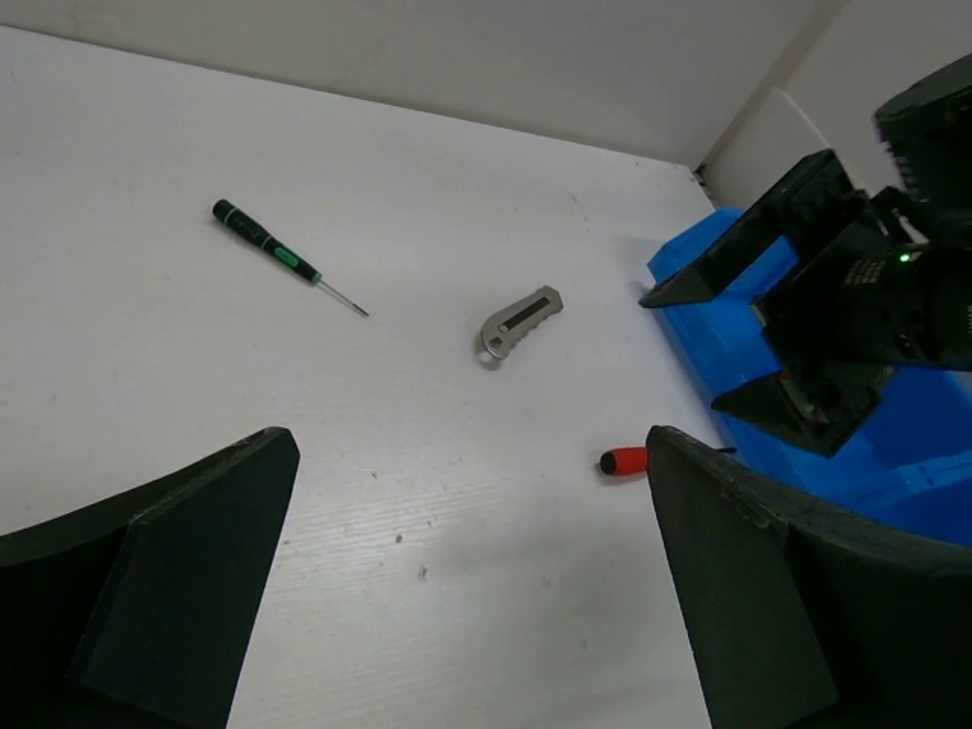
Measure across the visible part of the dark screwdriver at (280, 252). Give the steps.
True size: about 14.7 cm
Edge pixels: (214, 205), (368, 316)
Size in the image = sqrt((368 - 214)^2 + (316 - 205)^2) = 190 px
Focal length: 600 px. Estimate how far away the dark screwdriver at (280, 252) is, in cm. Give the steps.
Depth = focal length * true size / size in the image = 600 * 14.7 / 190 = 46.4 cm
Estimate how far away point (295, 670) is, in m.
0.320
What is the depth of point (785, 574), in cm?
8.2
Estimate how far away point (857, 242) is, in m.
0.286
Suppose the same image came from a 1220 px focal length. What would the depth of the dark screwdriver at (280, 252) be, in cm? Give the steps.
Depth = focal length * true size / size in the image = 1220 * 14.7 / 190 = 94.4 cm
